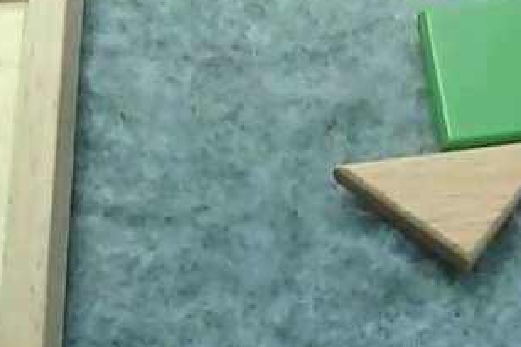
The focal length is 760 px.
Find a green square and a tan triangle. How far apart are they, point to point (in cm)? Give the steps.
Green square: pixel (511, 64), depth ≈ 16.2 cm
Tan triangle: pixel (451, 199), depth ≈ 15.4 cm
Gap in the image plane ≈ 3.3 cm
Depth gap = 16.2 - 15.4 = 0.8 cm
Straight-line distance = √(gap in the image plane² + depth gap²) = √(3.3² + 0.8²) = 3.4 cm
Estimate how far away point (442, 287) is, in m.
0.158
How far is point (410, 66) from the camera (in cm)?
17.4
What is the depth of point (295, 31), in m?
0.178
